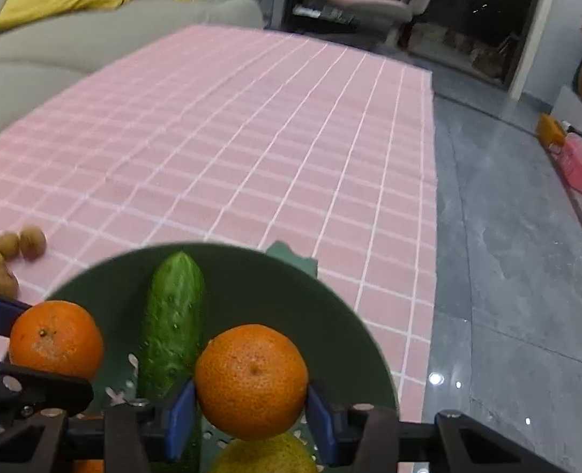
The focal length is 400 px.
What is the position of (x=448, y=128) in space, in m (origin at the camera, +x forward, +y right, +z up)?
(1.709, 0.723, 0.510)

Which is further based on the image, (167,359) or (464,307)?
(464,307)

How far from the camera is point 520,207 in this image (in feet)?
4.289

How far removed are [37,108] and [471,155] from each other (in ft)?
5.046

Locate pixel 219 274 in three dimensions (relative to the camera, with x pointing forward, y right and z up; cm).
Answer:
(23.1, -4.2, -2.2)

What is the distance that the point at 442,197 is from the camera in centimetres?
125.2

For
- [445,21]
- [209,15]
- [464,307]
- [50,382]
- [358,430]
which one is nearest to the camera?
[358,430]

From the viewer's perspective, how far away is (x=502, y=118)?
2047mm

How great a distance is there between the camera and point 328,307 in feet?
0.703

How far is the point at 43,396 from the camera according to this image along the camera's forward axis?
111 mm

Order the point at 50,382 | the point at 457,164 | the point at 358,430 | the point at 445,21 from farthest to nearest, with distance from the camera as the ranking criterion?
the point at 445,21 → the point at 457,164 → the point at 50,382 → the point at 358,430

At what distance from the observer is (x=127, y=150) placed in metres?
0.442

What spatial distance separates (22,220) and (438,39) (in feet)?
13.066

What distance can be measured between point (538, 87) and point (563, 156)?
1.028 meters

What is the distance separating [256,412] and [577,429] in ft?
3.131

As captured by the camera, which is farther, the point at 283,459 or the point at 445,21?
the point at 445,21

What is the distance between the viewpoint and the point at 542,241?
1179mm

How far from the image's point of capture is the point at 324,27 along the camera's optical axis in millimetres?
2462

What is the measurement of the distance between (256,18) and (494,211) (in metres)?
1.184

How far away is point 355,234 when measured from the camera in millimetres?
381

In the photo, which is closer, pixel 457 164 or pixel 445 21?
pixel 457 164

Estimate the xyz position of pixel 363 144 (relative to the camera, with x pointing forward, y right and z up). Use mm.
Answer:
(520, 96, 123)

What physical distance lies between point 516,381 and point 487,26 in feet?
11.115
